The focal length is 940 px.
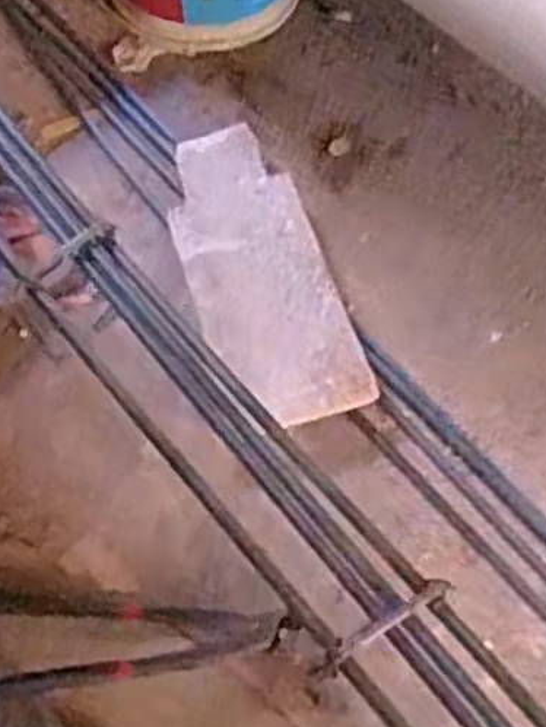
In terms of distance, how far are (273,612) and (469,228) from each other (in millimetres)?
367

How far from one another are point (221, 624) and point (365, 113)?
1.554 ft

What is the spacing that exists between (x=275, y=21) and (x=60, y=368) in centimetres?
41.3

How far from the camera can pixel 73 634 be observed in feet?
2.091

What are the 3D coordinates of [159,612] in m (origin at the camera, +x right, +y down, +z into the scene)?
(-0.076, 0.166, 0.649)

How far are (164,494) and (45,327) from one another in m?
0.164

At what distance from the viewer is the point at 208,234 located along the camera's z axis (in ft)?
2.453

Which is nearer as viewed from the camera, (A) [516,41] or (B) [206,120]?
(A) [516,41]

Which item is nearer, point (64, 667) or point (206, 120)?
point (64, 667)

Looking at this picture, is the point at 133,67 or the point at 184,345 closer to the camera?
the point at 184,345

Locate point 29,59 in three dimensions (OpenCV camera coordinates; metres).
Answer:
(-0.236, -0.295, 0.887)

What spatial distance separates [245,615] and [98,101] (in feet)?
1.593

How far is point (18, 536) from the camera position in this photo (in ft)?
2.242

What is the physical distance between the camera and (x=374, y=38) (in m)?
0.897

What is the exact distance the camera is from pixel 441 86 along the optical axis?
2.852 ft

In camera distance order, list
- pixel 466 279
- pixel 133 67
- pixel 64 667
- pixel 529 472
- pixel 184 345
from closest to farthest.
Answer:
pixel 184 345 → pixel 64 667 → pixel 529 472 → pixel 466 279 → pixel 133 67

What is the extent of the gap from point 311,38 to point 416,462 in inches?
17.97

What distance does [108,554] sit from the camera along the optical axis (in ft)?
2.212

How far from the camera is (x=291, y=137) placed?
0.838 meters

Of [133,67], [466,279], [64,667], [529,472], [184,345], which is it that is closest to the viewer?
[184,345]

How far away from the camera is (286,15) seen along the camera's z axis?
89.8 centimetres

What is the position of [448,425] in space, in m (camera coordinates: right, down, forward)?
(0.130, 0.045, 0.705)

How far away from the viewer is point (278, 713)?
0.624m
